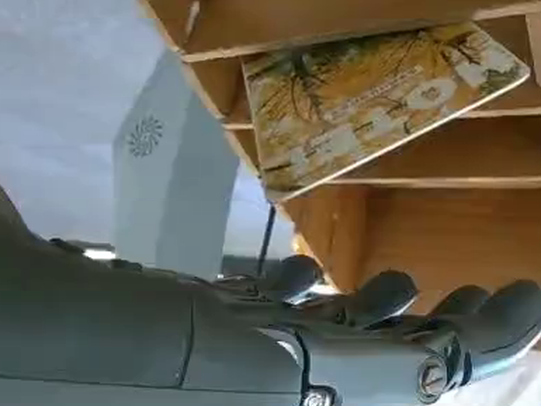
- Euclidean the card at (378, 100)–the surface at (295, 55): 3.6 centimetres
- Euclidean distance the surface at (330, 51) to the surface at (488, 276): 12.4 centimetres
- the card at (378, 100) distance to camera: 13.1 centimetres
- the surface at (210, 249) depth estimate: 135.1 centimetres
- camera-to-surface at (464, 9) distance: 12.7 centimetres
- farthest of the surface at (330, 51) and the surface at (101, 149): the surface at (101, 149)
